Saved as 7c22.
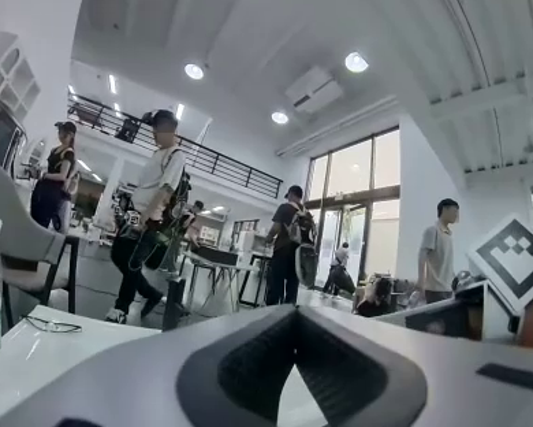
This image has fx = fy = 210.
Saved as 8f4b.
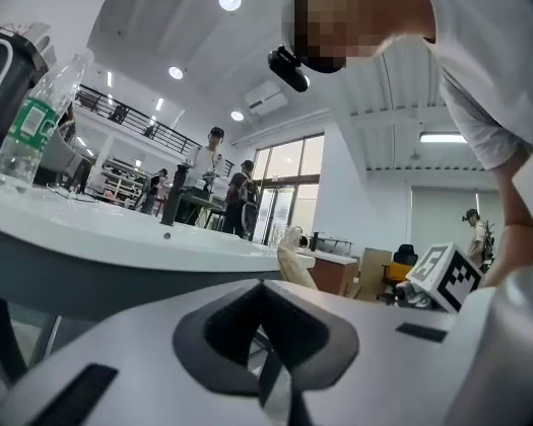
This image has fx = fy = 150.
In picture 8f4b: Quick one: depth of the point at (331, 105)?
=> The depth is 1.7 meters.
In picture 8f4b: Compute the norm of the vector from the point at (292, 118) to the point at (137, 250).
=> roughly 5.8 meters
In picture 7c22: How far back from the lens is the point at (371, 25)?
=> Its depth is about 1.0 meters.
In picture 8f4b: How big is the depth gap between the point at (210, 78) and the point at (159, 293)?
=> 3.5 meters behind.
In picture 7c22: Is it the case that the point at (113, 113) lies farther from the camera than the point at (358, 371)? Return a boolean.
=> true
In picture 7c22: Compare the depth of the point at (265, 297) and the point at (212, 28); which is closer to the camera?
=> The nearer one is the point at (265, 297).
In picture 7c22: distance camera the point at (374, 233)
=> Roughly 4.2 meters.
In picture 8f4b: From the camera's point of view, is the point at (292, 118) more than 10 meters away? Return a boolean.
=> false
